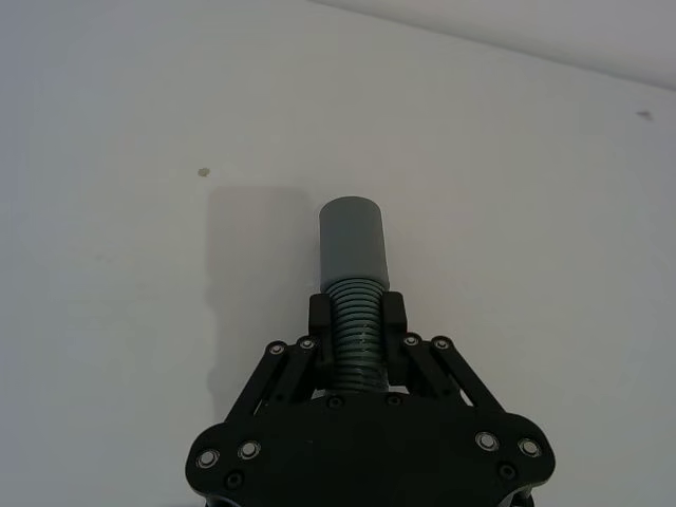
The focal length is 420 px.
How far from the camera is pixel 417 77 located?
0.273 metres

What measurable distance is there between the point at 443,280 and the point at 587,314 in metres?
0.077

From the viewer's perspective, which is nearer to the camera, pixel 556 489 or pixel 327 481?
pixel 327 481

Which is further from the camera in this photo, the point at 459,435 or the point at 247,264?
the point at 247,264

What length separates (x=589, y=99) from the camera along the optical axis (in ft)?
0.933

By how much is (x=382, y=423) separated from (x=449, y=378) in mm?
40

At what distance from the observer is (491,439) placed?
0.338 ft

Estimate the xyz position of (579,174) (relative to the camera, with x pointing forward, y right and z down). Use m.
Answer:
(0.256, 0.149, -0.049)

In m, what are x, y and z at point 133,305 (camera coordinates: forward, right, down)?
(0.186, -0.093, 0.024)

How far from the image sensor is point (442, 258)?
8.76 inches

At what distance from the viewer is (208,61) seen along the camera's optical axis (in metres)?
0.253

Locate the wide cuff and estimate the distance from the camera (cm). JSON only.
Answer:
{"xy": [354, 241], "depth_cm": 17.7}

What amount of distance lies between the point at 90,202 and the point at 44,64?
0.349 ft

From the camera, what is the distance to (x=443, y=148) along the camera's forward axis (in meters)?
0.252

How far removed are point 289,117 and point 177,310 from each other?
0.128 metres

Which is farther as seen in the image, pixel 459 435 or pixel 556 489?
pixel 556 489

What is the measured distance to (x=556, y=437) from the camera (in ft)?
0.617

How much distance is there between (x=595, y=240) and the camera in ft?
0.777
